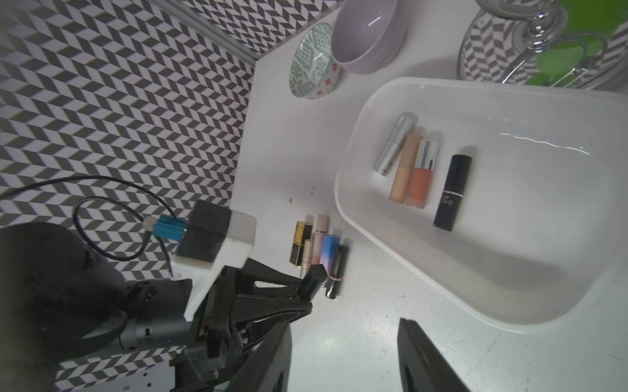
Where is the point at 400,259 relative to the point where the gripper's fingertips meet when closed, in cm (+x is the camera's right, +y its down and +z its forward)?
(6.4, -0.1, 12.0)

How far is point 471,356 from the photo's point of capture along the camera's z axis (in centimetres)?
21.9

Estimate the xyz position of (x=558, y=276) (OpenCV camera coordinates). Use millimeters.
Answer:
(192, 56, 183)

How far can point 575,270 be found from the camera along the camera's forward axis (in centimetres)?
17.7

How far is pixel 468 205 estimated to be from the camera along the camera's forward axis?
0.236m

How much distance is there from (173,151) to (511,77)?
720 mm

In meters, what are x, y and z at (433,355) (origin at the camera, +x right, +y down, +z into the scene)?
(0.033, 0.045, 0.069)

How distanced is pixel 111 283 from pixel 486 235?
33.8 cm

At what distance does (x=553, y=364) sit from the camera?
18.1 cm

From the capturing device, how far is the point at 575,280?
175mm

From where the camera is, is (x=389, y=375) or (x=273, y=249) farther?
(x=273, y=249)

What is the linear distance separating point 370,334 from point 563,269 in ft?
0.703

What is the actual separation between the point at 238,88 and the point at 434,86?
0.666m

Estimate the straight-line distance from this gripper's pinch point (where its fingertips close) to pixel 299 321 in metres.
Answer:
0.335

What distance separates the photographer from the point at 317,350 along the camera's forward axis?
1.168ft

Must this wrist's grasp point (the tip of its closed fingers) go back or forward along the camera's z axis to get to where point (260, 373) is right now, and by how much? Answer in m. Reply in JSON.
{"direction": "back", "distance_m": 0.032}

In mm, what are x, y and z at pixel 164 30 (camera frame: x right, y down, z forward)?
(-419, -412, 554)

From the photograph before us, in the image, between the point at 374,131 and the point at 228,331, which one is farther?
the point at 374,131

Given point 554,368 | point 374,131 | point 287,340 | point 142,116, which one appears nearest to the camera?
point 287,340

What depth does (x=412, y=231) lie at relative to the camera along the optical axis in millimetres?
273

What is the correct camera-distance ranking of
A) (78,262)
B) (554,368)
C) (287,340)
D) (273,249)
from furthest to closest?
(273,249) > (554,368) > (78,262) > (287,340)

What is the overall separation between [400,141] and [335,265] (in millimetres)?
191

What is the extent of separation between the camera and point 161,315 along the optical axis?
18.6cm

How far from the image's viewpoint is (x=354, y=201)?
29.9 centimetres

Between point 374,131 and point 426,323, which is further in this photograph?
point 374,131

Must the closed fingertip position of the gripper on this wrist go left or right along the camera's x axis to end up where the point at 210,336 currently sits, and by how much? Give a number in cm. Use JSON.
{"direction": "left", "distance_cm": 10.3}

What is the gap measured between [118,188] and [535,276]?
78.4cm
